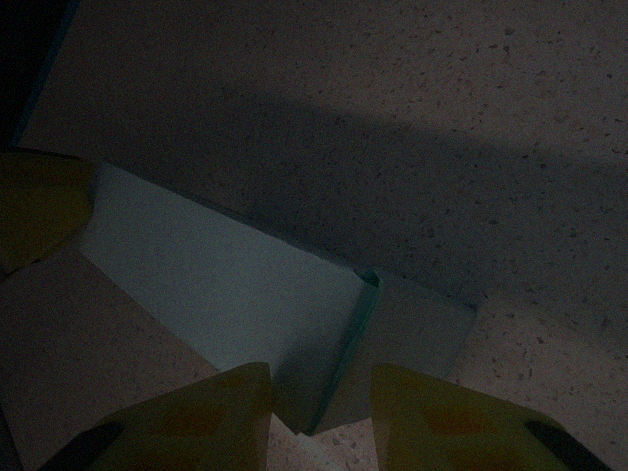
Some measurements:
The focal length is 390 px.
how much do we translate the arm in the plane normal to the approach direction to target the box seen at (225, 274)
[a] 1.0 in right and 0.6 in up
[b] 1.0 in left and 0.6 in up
b
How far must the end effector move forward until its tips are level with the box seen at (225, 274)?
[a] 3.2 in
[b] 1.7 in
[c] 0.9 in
c
